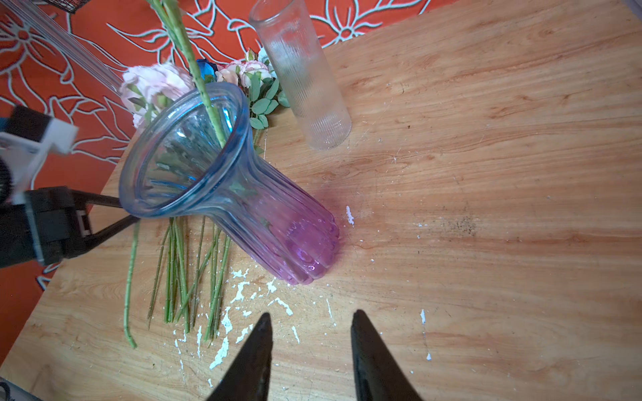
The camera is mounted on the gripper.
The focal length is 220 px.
1. Scrolling through this picture from its upper end, which of the green stem @ <128, 335> or the vase @ <181, 177> do you come across first? Return JSON.
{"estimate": "the vase"}
2. Rebuilding this photo as paper cutout layers, should the vase @ <181, 177> be placed in front of the green stem @ <128, 335>? Return JSON.
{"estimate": "yes"}
